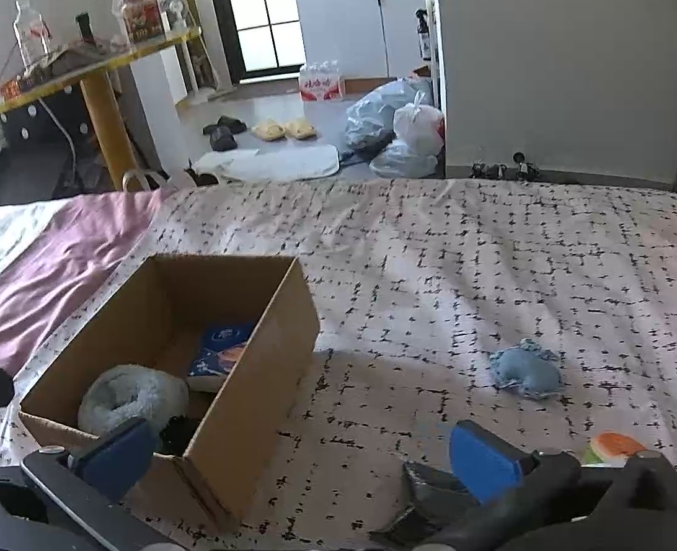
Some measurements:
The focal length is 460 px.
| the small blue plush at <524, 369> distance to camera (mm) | 355 |
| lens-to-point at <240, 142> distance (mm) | 2195 |
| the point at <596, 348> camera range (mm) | 382 |
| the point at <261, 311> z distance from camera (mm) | 408 |
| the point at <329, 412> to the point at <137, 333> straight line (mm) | 188 |
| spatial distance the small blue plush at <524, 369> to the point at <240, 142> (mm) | 2080 |
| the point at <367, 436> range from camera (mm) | 334 |
